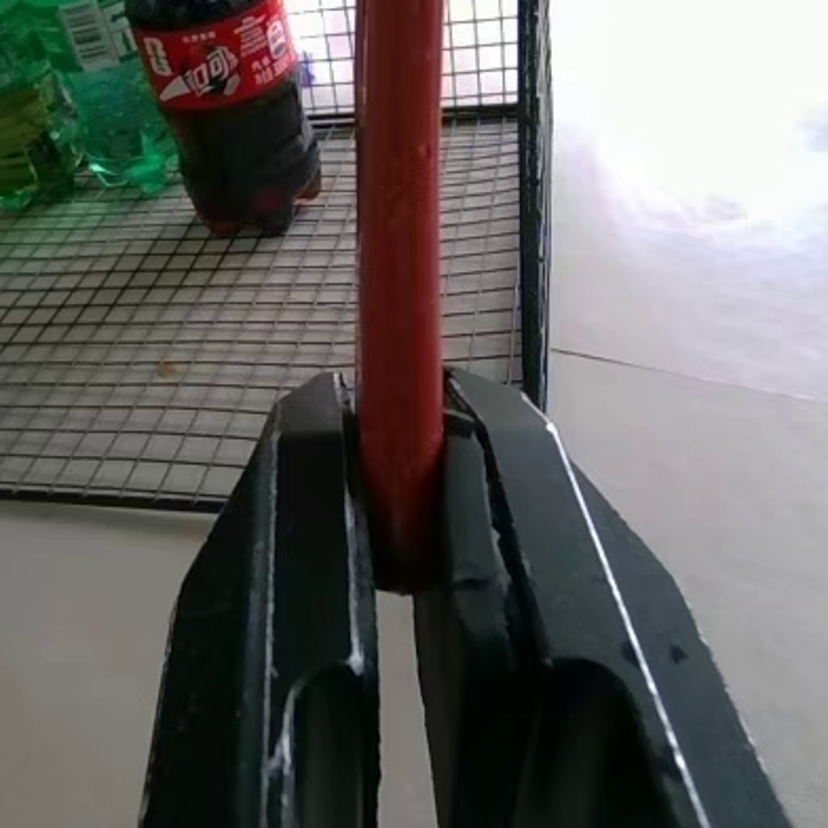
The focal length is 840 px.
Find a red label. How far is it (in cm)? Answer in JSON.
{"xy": [227, 62], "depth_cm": 31.7}
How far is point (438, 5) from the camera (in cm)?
6.9
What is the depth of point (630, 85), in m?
0.428
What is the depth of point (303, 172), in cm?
35.3
